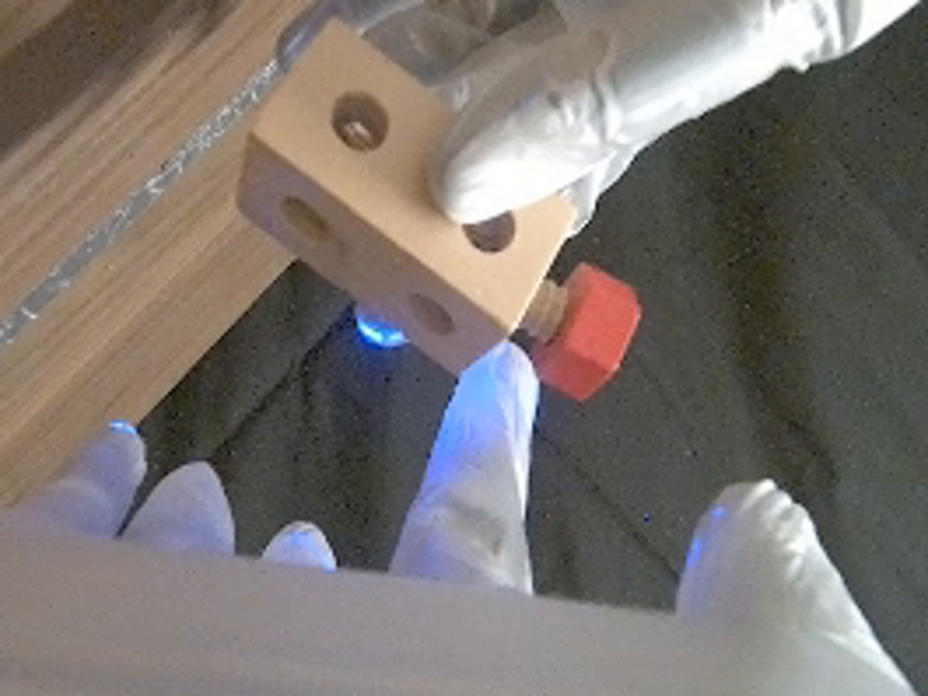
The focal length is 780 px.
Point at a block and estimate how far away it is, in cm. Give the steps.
Location: (397, 183)
Edge pixels: (266, 99), (526, 301)
Apparent span = √((526 − 266)² + (301 − 99)²) = 329 px
True span ≈ 6.3 cm
Depth = focal length × true span / apparent span = 780 × 6.3 / 329 = 14.9 cm
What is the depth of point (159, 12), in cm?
22.6
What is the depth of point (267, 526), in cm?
54.8
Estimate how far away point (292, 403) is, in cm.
56.6
